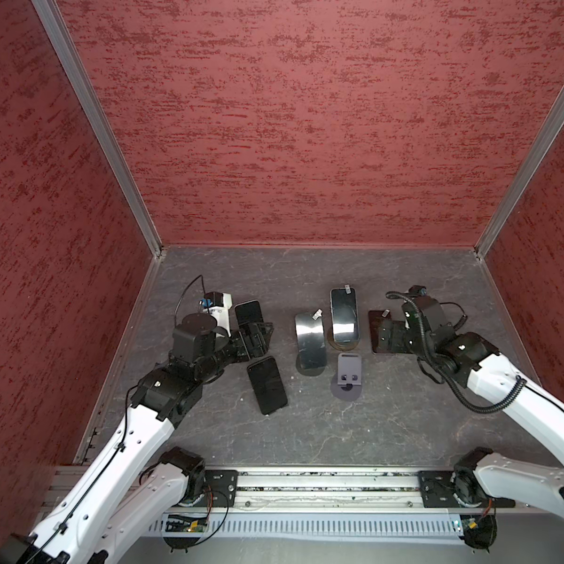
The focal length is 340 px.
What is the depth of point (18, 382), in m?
0.669
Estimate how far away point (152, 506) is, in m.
0.556
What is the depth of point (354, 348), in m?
0.982
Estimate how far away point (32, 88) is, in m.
0.701
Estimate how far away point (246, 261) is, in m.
1.198
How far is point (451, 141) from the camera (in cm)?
95.1
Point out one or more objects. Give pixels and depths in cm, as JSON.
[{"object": "black phone", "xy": [266, 373], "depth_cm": 81.7}, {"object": "black phone", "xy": [245, 313], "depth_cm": 91.2}, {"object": "white slotted cable duct", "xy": [191, 528], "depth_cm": 72.7}, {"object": "dark round centre stand", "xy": [312, 372], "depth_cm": 92.4}, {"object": "reflective phone on centre stand", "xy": [311, 360], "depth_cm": 88.5}]
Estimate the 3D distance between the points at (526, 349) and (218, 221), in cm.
106.5
